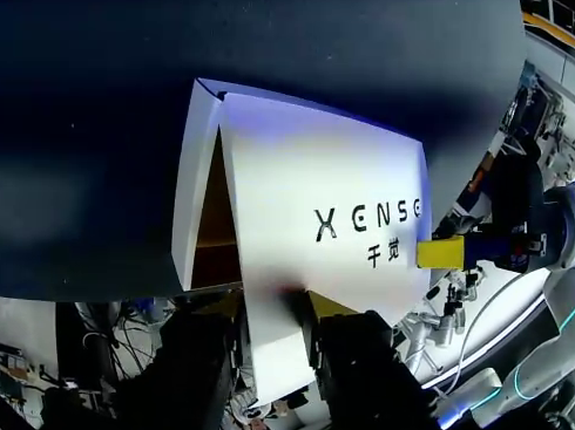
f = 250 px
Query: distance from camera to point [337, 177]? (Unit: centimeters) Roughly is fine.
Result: It's about 13 cm away.
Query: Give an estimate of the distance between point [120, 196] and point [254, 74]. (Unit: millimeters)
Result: About 117 mm, straight-line.
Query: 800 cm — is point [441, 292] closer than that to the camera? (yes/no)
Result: yes
